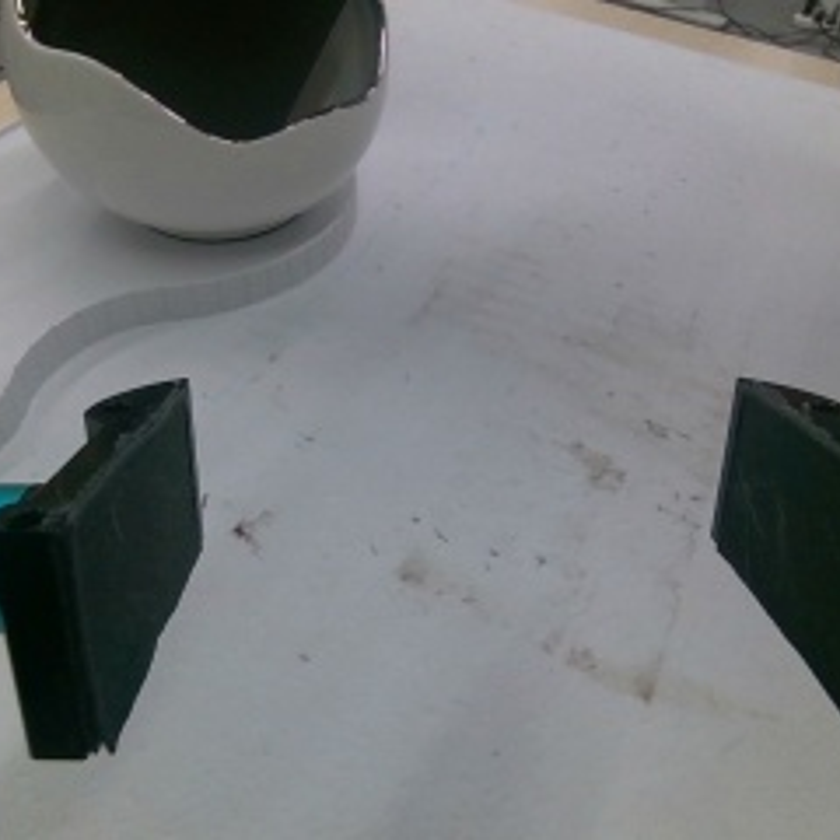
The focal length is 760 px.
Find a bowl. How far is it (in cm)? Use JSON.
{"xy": [197, 103], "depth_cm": 24.3}
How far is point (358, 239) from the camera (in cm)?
33.0
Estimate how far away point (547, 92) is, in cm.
45.2
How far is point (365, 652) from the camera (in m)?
0.200
